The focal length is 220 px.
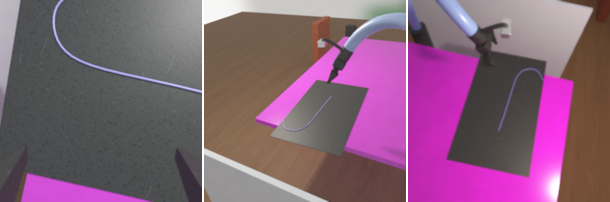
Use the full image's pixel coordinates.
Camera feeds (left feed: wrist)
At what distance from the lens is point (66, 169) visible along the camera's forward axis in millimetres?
376

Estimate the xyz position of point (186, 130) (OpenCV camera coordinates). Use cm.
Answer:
(13.4, 4.7, 35.6)

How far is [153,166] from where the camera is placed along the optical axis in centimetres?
36.1

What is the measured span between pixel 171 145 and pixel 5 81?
0.742m

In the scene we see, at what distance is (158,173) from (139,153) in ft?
0.140

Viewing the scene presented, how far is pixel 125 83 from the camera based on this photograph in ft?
1.199

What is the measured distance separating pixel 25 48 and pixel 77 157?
8.18 inches

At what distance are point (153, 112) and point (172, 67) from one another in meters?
0.077

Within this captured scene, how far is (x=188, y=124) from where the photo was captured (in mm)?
355

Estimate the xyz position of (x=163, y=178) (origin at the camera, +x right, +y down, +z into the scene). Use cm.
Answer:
(10.0, 12.4, 35.9)

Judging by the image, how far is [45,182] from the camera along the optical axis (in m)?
0.383

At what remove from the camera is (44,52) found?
0.380 m

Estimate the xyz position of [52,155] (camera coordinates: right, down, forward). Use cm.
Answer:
(-8.3, 9.3, 37.9)

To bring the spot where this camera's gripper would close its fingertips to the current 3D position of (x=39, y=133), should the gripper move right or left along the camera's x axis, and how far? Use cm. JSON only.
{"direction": "left", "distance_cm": 10.5}

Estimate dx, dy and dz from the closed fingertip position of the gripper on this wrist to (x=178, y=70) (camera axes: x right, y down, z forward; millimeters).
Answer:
(123, -81, 218)

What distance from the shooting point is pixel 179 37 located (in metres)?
0.356

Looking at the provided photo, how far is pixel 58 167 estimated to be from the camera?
37.8 centimetres

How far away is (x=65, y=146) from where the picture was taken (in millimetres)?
376

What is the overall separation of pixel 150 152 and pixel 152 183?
5.0cm

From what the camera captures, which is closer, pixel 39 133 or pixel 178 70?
pixel 178 70

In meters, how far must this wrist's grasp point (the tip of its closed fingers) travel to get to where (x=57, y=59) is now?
0.270

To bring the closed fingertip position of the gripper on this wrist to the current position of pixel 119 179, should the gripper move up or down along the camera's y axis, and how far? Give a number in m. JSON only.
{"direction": "down", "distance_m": 0.096}

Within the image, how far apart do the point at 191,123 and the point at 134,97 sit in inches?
3.85
